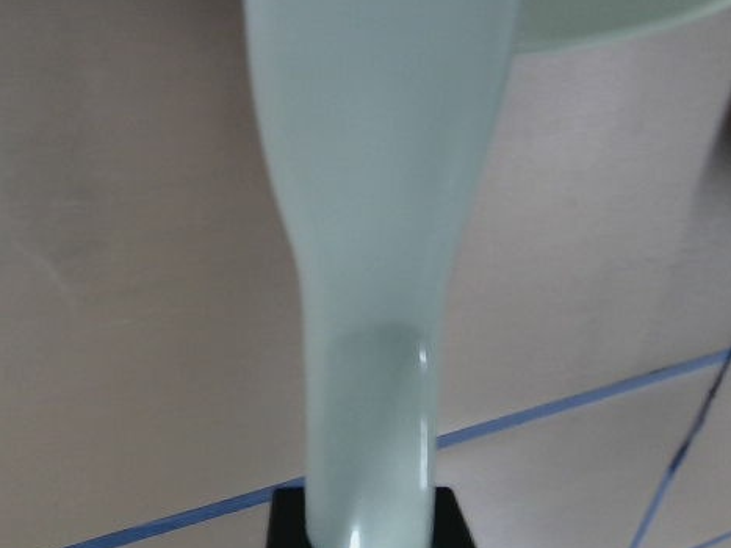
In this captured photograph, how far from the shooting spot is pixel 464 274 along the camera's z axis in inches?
12.28

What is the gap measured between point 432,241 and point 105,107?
12.3cm

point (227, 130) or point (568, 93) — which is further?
point (568, 93)

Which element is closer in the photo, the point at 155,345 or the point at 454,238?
the point at 454,238

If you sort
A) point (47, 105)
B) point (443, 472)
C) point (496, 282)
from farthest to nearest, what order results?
point (443, 472), point (496, 282), point (47, 105)

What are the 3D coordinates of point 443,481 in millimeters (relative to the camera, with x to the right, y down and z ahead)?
(42, 111, 393)

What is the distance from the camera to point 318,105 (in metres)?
0.123

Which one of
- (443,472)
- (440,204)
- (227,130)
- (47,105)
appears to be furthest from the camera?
(443,472)

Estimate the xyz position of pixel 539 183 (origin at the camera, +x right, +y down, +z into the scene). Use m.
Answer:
(0.071, -0.037, 0.301)

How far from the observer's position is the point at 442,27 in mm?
118

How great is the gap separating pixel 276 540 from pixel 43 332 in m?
0.143

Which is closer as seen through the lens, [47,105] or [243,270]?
[47,105]

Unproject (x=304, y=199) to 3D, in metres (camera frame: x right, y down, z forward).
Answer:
(-0.011, -0.013, 0.131)

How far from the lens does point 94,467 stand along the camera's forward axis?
28.0 centimetres

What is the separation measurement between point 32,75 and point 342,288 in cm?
12.0

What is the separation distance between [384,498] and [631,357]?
0.308 m

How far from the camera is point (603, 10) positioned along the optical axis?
0.210m

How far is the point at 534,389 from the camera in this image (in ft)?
1.256

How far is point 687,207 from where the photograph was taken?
354 mm

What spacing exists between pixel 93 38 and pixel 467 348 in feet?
0.701

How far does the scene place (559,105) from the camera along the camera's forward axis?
28.4 cm

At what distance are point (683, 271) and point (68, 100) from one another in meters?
0.309

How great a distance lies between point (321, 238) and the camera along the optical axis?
0.432ft
